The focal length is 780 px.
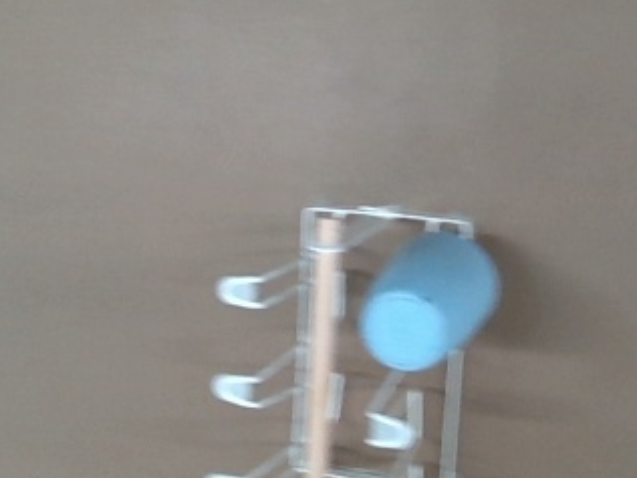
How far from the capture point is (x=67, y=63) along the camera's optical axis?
0.711 meters

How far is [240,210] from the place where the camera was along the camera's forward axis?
0.677m

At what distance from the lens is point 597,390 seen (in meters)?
0.605

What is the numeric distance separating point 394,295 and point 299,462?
0.900 ft

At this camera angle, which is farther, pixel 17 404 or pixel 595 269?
pixel 17 404

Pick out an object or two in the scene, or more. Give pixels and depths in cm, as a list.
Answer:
- rack [321, 412]: 48.7 cm

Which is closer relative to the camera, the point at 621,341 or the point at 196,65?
the point at 621,341

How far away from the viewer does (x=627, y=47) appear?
567 millimetres

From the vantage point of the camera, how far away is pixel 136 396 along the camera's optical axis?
28.90 inches

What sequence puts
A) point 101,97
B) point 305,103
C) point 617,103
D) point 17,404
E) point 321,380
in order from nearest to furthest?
point 321,380, point 617,103, point 305,103, point 101,97, point 17,404

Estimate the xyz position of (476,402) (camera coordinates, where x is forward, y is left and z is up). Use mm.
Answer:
(636, -129, -133)

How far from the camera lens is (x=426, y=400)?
0.646 meters

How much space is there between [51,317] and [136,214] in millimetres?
141

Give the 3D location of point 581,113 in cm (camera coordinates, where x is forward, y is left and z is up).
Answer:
(58.2, -19.7, 9.4)

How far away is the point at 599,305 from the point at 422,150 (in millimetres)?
182

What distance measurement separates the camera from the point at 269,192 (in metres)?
0.667

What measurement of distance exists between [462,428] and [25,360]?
427 mm

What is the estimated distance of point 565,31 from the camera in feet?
1.898
